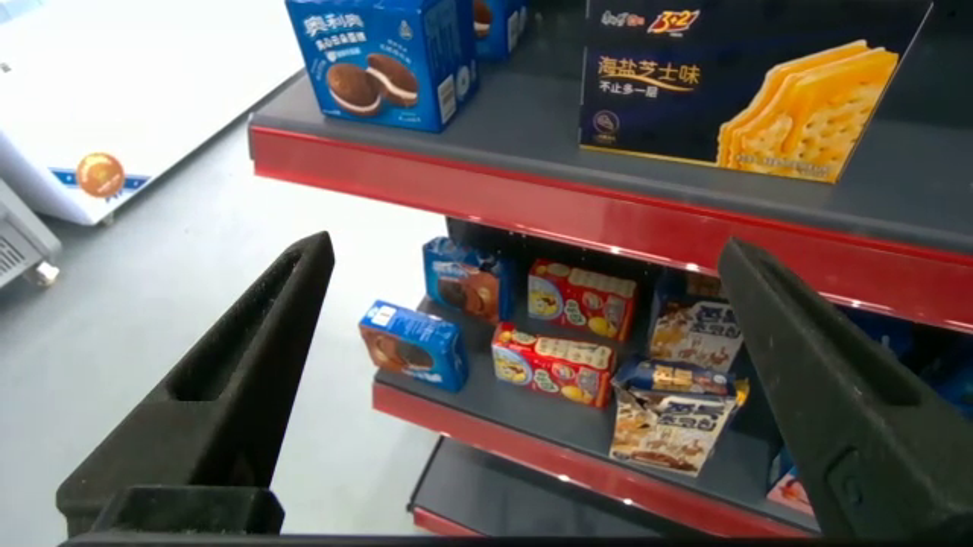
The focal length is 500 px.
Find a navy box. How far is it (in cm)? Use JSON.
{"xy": [386, 47], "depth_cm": 32.6}
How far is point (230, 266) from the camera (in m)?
1.439
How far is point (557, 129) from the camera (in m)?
0.353
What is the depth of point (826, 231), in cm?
27.3
